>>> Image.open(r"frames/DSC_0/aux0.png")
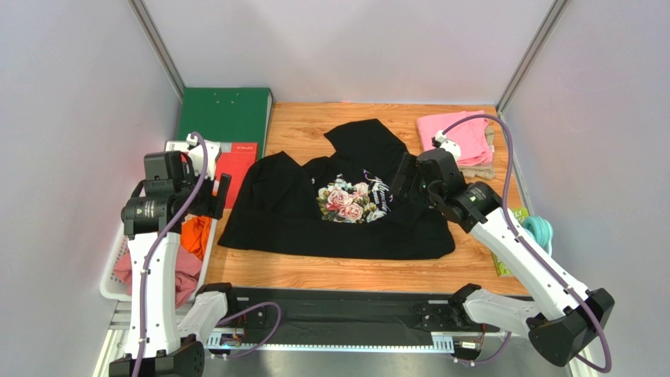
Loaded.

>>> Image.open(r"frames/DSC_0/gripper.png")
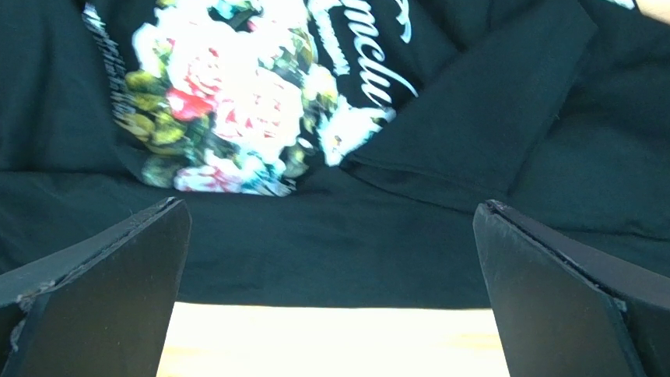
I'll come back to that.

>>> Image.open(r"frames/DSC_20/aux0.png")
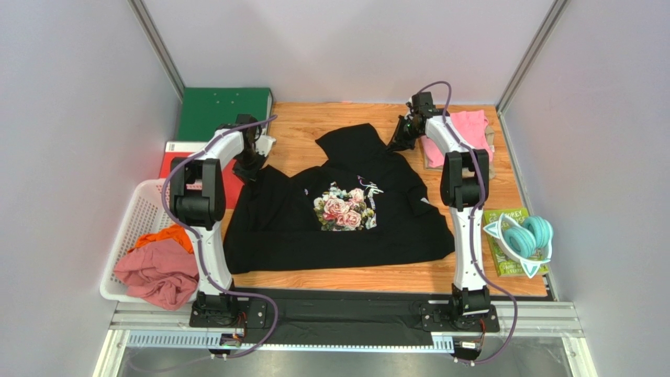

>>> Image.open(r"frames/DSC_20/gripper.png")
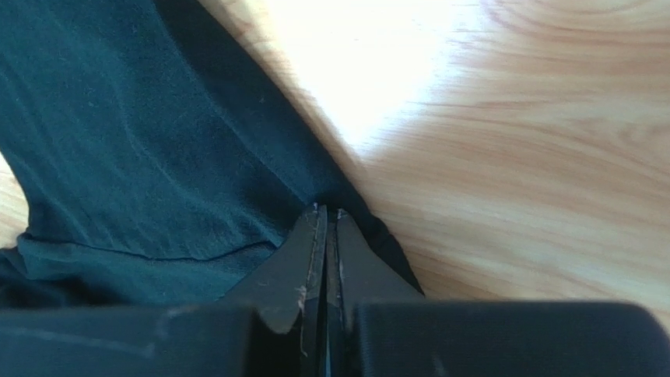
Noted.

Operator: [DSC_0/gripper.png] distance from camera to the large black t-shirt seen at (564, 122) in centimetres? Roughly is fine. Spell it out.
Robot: Twenty-nine centimetres.
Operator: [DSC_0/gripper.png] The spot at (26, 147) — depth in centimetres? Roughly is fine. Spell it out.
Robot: Forty-five centimetres.
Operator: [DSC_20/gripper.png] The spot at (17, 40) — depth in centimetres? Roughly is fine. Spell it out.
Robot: Twenty centimetres.
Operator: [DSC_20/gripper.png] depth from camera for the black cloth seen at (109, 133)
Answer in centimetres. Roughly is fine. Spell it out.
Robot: Twenty centimetres.
